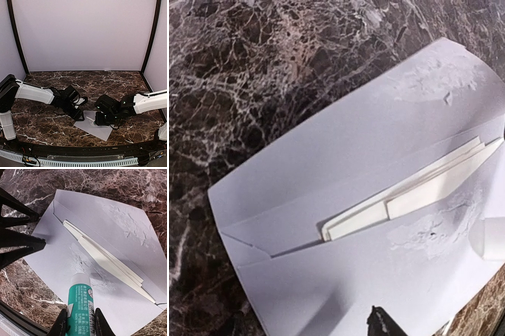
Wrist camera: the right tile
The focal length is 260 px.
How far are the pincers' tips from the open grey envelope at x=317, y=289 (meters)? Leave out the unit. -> 0.015
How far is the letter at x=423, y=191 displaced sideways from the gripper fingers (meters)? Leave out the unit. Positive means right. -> 0.058
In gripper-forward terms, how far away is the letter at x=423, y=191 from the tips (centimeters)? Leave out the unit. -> 4.7
